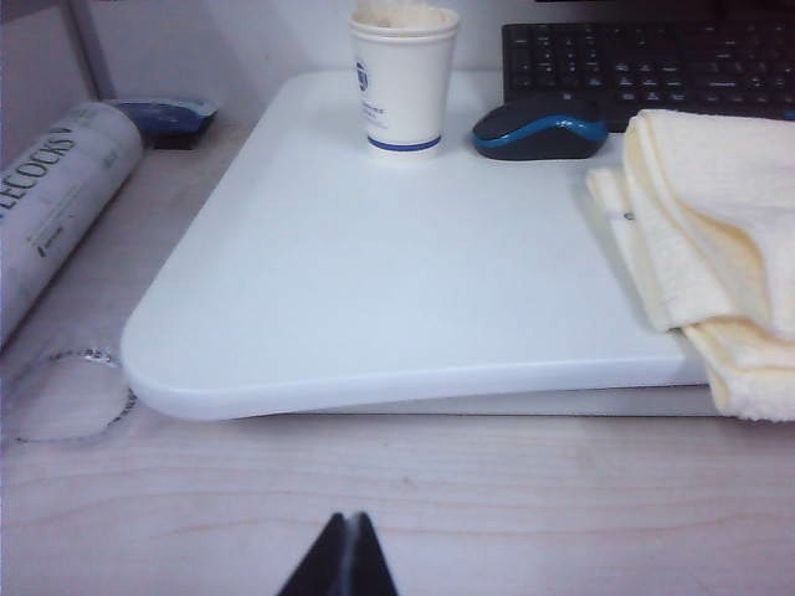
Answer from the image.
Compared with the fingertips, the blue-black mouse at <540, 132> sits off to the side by 9.8 centimeters right.
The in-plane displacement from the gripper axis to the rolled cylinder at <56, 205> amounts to 22.7 centimeters left and 4.8 centimeters down.
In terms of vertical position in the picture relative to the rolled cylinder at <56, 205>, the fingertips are further down.
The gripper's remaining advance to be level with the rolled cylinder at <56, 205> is 29.2 centimeters.
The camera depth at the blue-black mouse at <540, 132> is 39.1 centimeters.
